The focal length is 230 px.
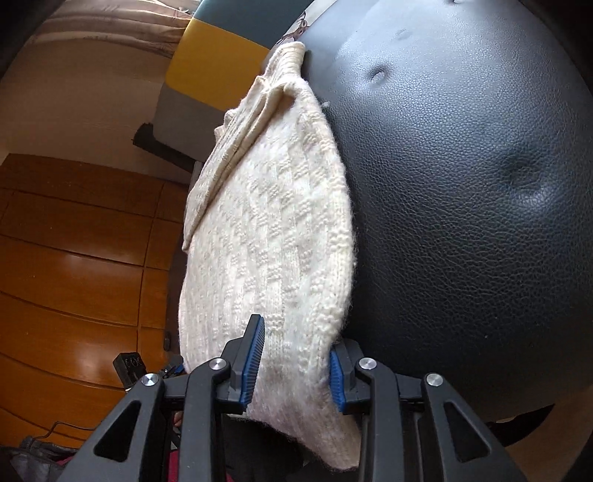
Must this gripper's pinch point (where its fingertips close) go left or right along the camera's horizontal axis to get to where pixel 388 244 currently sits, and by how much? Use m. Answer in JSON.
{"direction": "right", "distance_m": 0.048}

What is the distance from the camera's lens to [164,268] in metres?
1.329

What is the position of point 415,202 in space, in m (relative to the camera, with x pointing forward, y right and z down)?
(0.096, 0.060, -0.027)

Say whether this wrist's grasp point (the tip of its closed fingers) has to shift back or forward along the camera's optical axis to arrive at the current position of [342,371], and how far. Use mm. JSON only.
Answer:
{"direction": "back", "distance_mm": 53}

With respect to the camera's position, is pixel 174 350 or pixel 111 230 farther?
pixel 111 230

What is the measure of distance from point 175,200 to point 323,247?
68.84 inches

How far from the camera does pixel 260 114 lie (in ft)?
0.782

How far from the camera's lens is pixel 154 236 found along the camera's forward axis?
1349 millimetres

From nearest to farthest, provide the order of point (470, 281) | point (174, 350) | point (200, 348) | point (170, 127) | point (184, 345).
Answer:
point (470, 281) < point (200, 348) < point (184, 345) < point (174, 350) < point (170, 127)

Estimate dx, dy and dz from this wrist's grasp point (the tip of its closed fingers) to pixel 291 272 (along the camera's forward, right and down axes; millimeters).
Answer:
(23, -1, -28)

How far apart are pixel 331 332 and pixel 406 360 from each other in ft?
0.128

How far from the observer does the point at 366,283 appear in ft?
0.381

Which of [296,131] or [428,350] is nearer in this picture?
[428,350]

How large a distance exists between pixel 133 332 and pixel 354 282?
1.391 m

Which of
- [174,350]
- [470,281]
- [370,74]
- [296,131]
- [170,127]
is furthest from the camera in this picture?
[170,127]

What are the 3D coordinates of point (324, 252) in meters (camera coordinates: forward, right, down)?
(0.128, 0.019, -0.004)

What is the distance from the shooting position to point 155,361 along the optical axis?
1.064 metres

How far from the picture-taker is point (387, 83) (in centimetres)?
11.4

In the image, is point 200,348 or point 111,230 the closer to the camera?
point 200,348

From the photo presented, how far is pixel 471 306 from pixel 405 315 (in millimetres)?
33

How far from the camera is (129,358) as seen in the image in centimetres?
33.9

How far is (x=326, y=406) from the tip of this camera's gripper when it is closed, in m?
0.052

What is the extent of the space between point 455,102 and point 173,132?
1.315m

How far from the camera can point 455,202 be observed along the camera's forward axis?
78mm

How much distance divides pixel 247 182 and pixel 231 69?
0.870m

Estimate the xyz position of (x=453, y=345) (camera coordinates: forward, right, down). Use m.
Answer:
(0.071, 0.066, 0.035)

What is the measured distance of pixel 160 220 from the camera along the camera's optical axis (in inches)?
55.98
